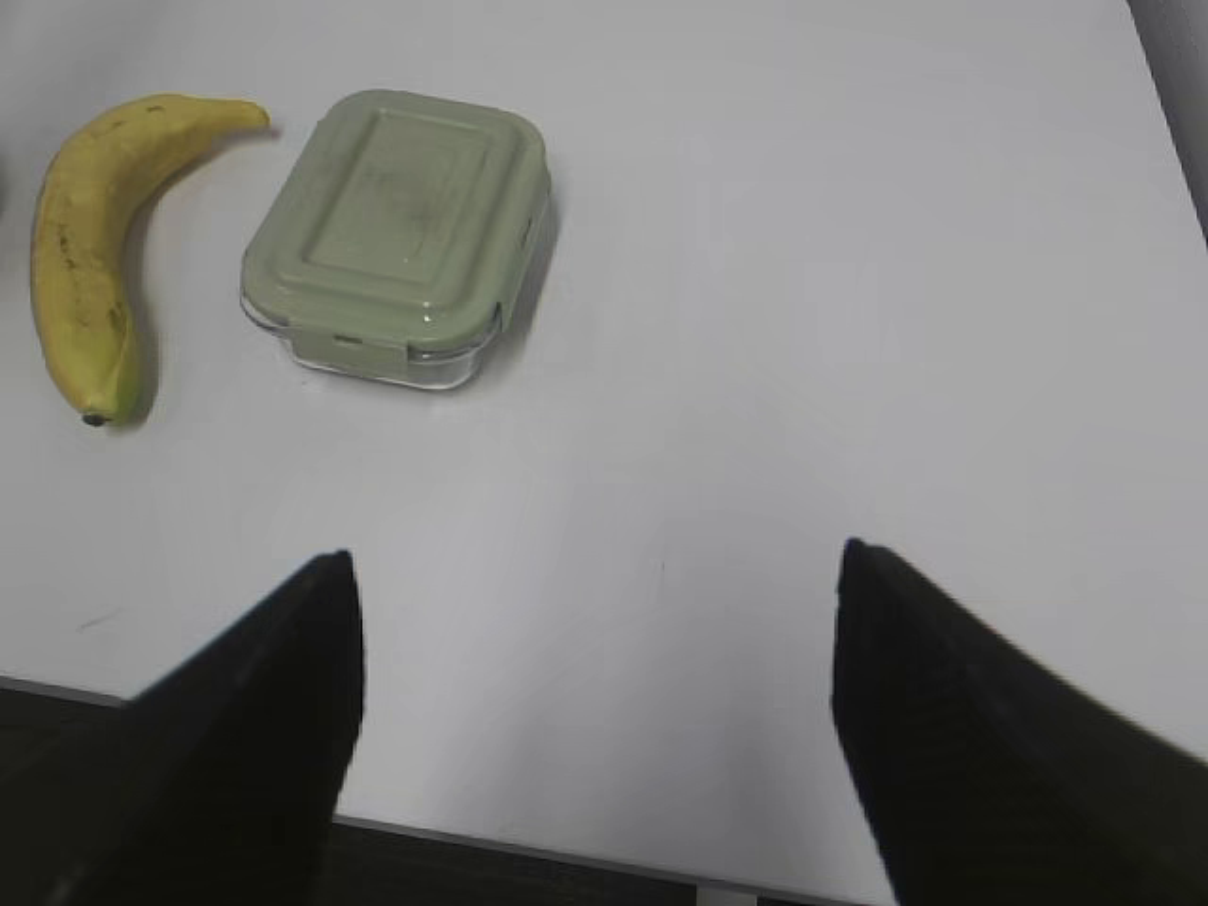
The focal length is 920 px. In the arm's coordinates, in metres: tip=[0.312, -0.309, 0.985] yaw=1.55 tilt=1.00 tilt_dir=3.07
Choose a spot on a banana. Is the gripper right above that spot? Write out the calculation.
Banana: at (119, 159)
Going straight down, the gripper lands at: (533, 857)
Gap right in the image ≈ -0.194 m
Gap up in the image ≈ 0.284 m
Image right, in the arm's axes = (cos(yaw), sin(yaw)) = (cos(1.55), sin(1.55)) = (0.021, 1.000)
Image up, in the arm's axes = (-sin(yaw), cos(yaw)) = (-1.000, 0.021)
Move = gap right × image right + gap up × image up = -0.194 × (0.021, 1.000) + 0.284 × (-1.000, 0.021) = (-0.288, -0.188) m
Goal = tip + move = (0.312, -0.309) + (-0.288, -0.188) = (0.024, -0.497) m
Distance to move = √((-0.288)² + (-0.188)²) = 0.344 m
Lined up (within 0.02 m)? 0.344 ≥ 0.02, so no
